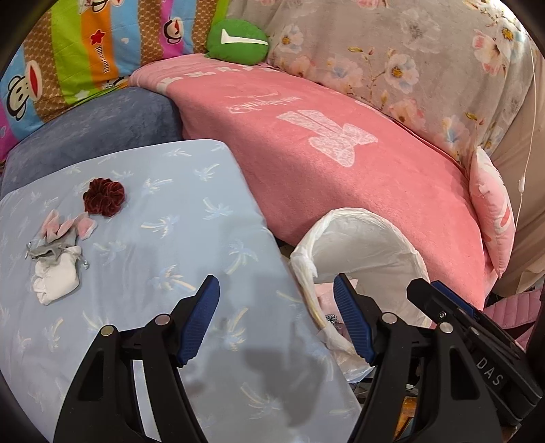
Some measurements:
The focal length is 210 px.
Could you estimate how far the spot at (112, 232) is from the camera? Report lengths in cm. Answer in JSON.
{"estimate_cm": 22.9}

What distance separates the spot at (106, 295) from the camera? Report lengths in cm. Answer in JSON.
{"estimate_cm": 17.7}

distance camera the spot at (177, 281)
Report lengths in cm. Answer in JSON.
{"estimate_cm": 21.9}

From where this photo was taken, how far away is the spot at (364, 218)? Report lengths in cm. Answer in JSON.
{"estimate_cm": 34.9}

